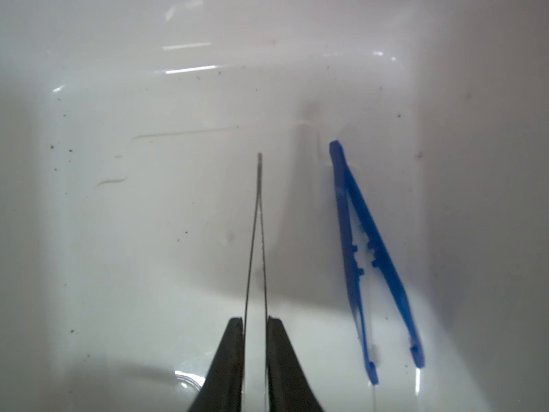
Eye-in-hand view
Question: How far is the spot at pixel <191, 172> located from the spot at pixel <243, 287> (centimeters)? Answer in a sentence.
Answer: Between the spot at pixel <191, 172> and the spot at pixel <243, 287>, the distance is 5.9 cm.

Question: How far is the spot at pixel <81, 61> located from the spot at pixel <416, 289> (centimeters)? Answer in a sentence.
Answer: Between the spot at pixel <81, 61> and the spot at pixel <416, 289>, the distance is 19.9 cm.

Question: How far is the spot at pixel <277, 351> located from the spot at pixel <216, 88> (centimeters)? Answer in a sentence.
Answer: Between the spot at pixel <277, 351> and the spot at pixel <216, 88>, the distance is 10.8 cm.

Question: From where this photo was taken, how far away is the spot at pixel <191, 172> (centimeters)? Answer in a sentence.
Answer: The scene depth at the spot at pixel <191, 172> is 11.1 cm.

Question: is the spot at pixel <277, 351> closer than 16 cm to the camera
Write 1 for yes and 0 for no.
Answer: 1

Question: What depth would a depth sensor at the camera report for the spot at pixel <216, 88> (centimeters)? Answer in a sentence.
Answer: In camera coordinates, the spot at pixel <216, 88> has a depth of 11.0 cm.

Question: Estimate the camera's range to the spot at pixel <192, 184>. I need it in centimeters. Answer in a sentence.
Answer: Looking through the camera, the spot at pixel <192, 184> is about 11.1 cm away.

